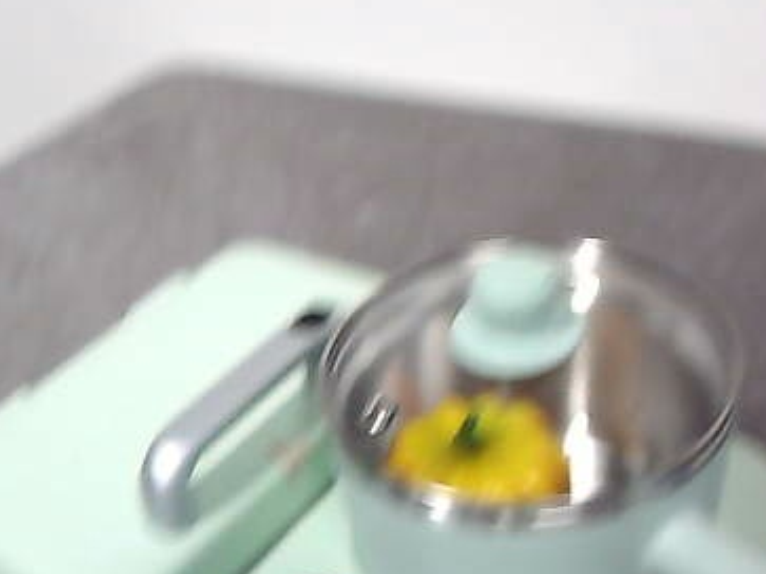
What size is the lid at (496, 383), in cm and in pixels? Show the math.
Real span ≈ 15.3 cm
Endpoints: (323, 383), (737, 383)
Span in the image = 737 - 323 = 414 px
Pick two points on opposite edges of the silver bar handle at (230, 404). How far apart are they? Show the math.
Real span ≈ 11.3 cm
Endpoints: (149, 514), (291, 323)
Span in the image = √((291 - 149)² + (514 - 323)²) = 238 px
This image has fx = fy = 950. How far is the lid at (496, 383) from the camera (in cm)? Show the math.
Distance = focal length × real span / span in the image = 950 × 15.3 / 414 = 35.1 cm
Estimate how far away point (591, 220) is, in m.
0.70
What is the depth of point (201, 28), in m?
1.06
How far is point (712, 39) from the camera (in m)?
0.72
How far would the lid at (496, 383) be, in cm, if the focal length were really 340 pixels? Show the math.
Distance = focal length × real span / span in the image = 340 × 15.3 / 414 = 12.6 cm
